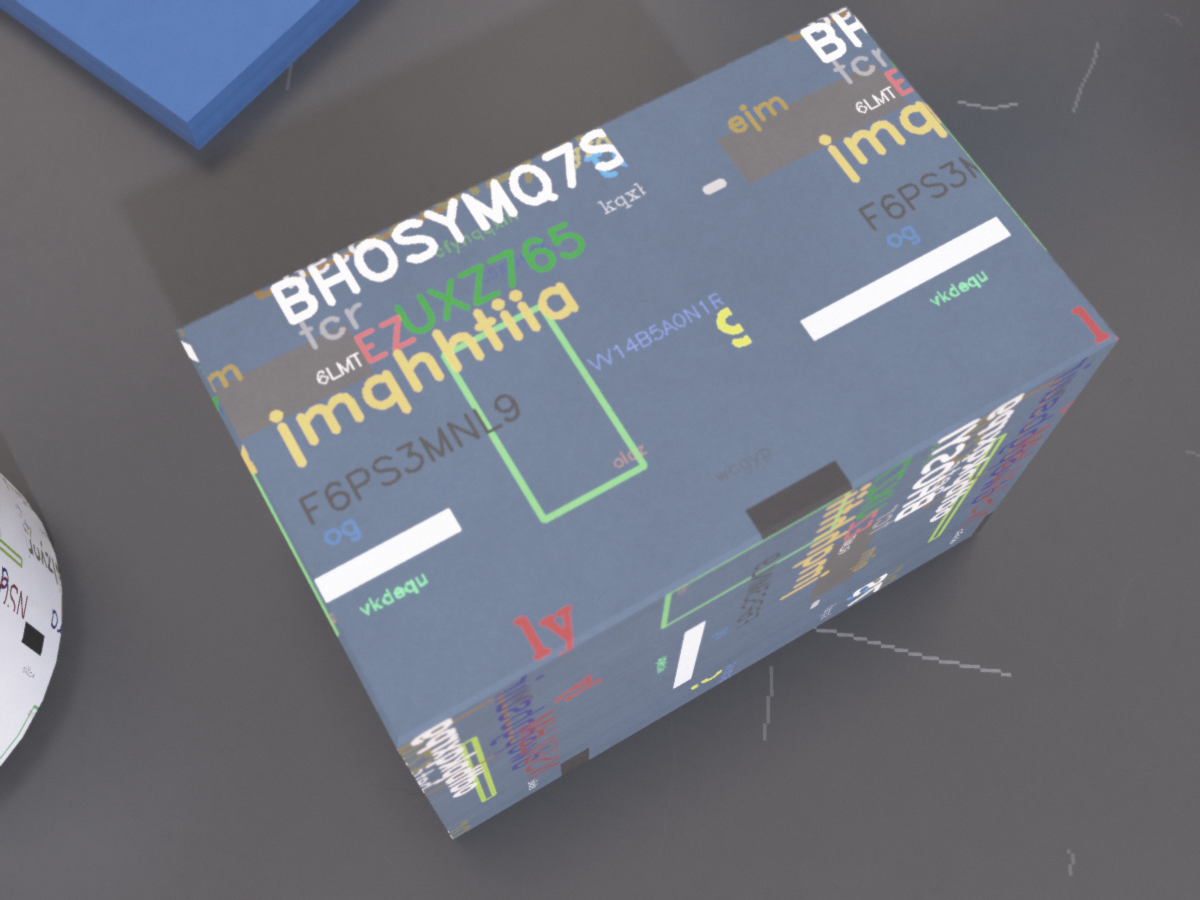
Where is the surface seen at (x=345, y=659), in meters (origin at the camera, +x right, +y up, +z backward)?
(-0.046, -0.038, -0.258)

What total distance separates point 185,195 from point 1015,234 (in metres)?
0.175

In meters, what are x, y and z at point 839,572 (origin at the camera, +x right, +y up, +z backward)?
(0.039, -0.020, -0.230)

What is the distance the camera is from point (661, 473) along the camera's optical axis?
188 millimetres

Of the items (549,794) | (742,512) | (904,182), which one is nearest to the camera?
(742,512)

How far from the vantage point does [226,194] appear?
11.71 inches

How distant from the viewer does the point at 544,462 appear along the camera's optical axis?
189 mm

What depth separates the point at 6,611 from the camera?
23.0 cm

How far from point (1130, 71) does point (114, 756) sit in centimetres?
25.0

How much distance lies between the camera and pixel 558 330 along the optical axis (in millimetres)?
196

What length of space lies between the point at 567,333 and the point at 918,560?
0.315 feet

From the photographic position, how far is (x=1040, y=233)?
29.5cm

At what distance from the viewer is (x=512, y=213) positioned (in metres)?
0.204

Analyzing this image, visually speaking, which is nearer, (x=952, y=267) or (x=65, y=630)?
(x=952, y=267)

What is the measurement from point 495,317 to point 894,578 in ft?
0.338

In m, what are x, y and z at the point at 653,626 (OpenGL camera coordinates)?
(0.007, -0.024, -0.193)

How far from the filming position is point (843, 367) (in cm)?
19.4

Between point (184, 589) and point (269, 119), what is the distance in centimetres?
10.5

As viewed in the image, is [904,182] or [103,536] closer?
[904,182]

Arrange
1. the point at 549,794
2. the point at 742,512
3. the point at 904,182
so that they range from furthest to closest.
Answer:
the point at 549,794, the point at 904,182, the point at 742,512

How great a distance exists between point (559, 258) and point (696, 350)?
24 mm

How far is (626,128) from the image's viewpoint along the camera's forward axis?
0.210m

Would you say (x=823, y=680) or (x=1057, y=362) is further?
(x=823, y=680)
